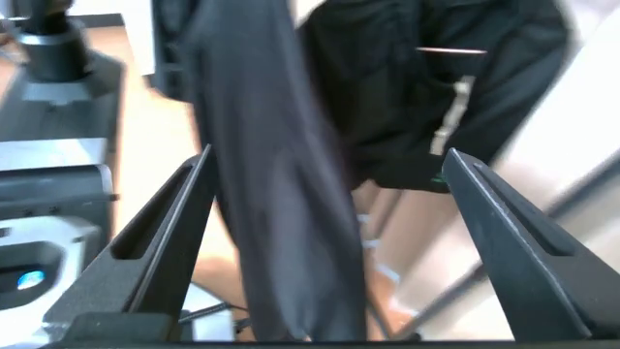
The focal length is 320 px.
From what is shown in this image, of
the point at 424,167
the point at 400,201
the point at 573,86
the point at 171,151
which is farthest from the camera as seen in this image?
the point at 171,151

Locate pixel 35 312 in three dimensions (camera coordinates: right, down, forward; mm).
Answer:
(-257, 130, 291)

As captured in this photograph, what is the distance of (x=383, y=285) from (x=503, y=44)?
960 millimetres

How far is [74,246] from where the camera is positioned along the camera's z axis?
0.34 metres

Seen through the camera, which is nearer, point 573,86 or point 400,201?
point 573,86

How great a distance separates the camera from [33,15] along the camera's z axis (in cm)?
37.4

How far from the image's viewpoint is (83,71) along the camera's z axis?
45.8 cm

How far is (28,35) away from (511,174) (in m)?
0.82

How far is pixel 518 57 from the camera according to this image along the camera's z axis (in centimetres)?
49.3

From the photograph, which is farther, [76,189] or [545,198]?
[545,198]

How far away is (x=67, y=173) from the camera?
0.39 metres

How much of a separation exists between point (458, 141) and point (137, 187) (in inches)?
51.69

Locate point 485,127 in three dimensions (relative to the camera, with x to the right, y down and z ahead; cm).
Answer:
(32.8, -8.7, 56.4)

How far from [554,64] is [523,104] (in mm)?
72

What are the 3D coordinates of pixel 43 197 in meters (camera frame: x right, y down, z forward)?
(-0.324, 0.027, 0.378)

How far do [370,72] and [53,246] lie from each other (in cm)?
48.9

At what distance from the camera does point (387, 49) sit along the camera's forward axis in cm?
49.9

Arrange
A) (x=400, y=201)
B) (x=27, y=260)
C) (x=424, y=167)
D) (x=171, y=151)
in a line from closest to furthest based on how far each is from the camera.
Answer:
(x=27, y=260)
(x=424, y=167)
(x=400, y=201)
(x=171, y=151)

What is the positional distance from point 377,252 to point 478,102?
887 mm

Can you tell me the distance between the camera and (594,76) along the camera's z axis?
0.45 meters

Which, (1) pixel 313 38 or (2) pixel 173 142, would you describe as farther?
(2) pixel 173 142

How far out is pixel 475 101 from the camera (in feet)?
1.73

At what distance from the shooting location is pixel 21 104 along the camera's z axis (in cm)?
43.0
